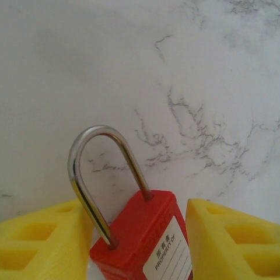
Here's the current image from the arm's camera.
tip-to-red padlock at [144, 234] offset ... Right: 0.1 inches, then down: 0.0 inches, then back: 0.4 inches.
